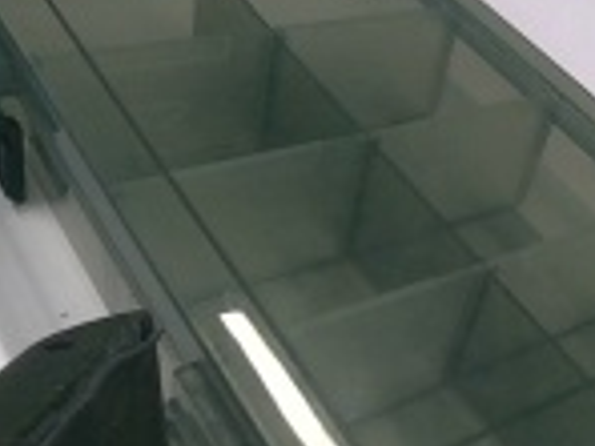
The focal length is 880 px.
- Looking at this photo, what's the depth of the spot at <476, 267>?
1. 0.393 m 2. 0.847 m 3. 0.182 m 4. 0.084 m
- 3. 0.182 m
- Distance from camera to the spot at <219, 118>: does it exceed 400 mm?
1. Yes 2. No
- 2. No
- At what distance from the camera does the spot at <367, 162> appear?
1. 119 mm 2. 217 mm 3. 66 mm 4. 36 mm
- 2. 217 mm
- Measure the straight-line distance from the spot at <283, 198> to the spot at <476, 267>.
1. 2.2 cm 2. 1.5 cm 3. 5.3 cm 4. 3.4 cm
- 3. 5.3 cm
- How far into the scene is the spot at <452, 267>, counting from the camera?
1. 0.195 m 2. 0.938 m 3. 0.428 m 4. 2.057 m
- 1. 0.195 m
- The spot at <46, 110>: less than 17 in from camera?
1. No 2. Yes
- 2. Yes
